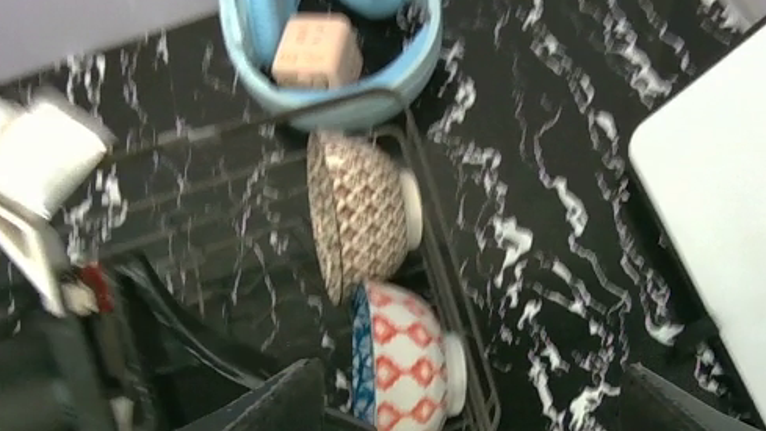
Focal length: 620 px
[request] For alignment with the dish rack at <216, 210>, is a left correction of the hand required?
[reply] yep
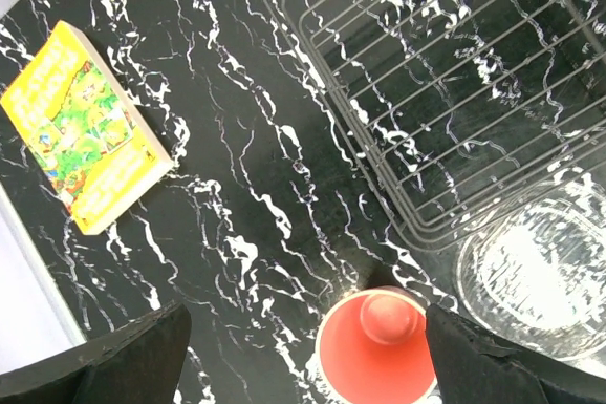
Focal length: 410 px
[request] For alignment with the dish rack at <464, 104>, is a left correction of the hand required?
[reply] nope
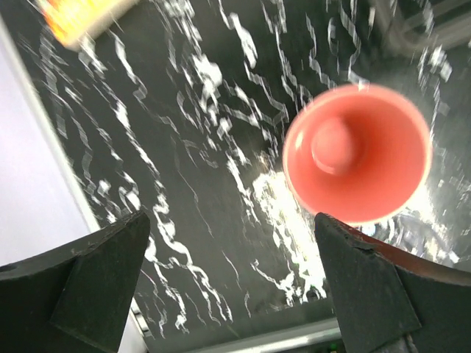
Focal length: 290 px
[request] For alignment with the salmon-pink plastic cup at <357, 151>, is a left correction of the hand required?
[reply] nope
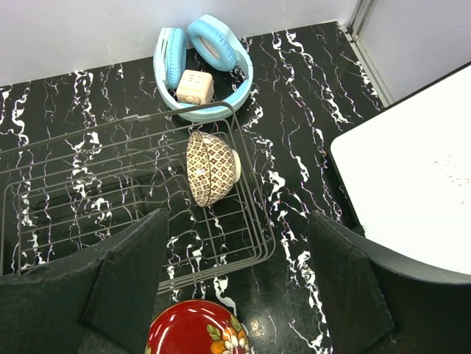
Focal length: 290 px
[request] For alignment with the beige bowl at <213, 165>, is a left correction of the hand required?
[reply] yep
